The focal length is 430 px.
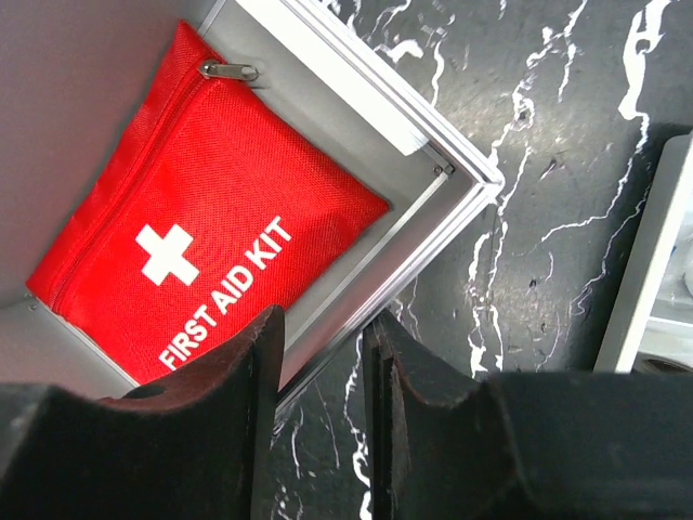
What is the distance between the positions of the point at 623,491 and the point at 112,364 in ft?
0.900

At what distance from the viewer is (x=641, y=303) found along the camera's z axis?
0.187 metres

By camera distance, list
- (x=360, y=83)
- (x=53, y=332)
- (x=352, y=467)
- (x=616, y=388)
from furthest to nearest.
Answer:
(x=352, y=467), (x=53, y=332), (x=360, y=83), (x=616, y=388)

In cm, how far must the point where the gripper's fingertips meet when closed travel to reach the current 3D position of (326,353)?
2.0

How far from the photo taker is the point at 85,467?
0.039 m

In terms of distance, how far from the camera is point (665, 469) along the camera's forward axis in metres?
0.030

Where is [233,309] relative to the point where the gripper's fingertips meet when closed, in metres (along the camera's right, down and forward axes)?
(-0.051, 0.007, 0.072)

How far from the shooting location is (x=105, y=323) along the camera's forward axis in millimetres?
237

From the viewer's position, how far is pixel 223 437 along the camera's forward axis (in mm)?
73

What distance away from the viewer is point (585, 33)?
7.66 inches

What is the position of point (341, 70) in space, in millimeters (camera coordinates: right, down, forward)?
(-2, -51, 113)

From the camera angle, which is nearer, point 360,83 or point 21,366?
point 360,83

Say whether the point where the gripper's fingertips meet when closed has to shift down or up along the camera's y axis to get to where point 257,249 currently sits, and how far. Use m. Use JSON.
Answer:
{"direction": "up", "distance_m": 0.024}

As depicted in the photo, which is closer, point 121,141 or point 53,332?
point 121,141

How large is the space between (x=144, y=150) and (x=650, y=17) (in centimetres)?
24.2

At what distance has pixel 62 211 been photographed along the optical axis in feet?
0.718

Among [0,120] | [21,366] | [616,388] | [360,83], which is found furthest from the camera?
[21,366]

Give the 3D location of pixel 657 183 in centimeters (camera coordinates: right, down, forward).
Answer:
(14.5, -3.7, 19.6)

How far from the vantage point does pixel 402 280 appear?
123 mm

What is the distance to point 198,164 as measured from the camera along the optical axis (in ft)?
0.668

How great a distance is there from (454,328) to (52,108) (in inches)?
8.55

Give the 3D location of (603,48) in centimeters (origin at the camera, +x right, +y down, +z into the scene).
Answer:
(11.9, -10.0, 19.5)

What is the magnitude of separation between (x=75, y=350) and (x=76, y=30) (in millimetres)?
172

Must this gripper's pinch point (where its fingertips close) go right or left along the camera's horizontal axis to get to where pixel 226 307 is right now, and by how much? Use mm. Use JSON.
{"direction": "left", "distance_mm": 55}

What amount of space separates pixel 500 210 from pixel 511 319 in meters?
0.060

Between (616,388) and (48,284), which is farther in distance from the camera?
(48,284)

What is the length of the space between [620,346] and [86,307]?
277mm
